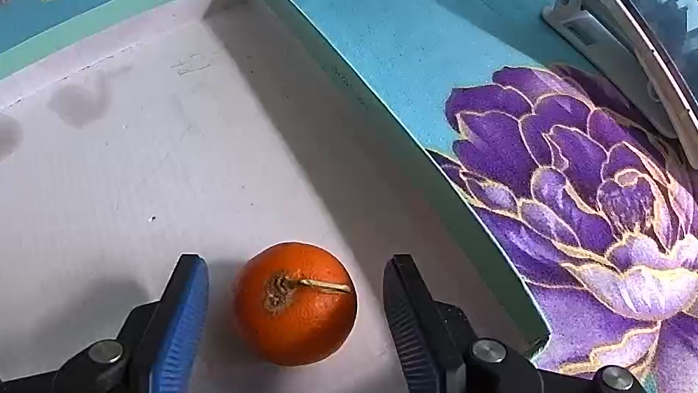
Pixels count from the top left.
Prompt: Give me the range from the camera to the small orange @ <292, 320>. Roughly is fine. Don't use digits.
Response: one hundred twelve millimetres

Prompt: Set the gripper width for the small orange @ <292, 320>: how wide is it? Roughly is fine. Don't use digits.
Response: thirty-three millimetres

